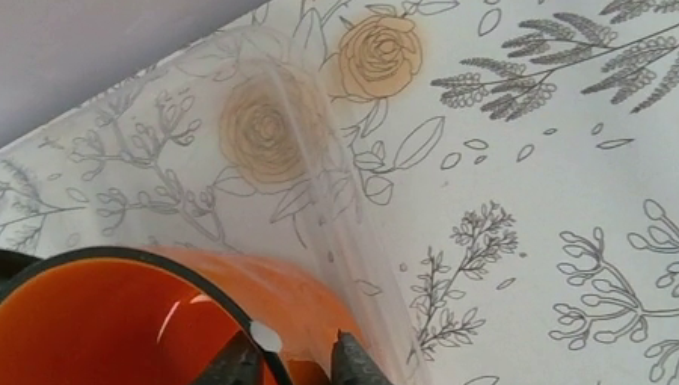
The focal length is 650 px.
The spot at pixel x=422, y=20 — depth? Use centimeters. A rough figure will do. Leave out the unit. 21
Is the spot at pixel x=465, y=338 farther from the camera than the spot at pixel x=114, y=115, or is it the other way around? spot at pixel x=114, y=115
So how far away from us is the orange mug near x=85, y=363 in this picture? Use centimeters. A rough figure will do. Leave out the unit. 17
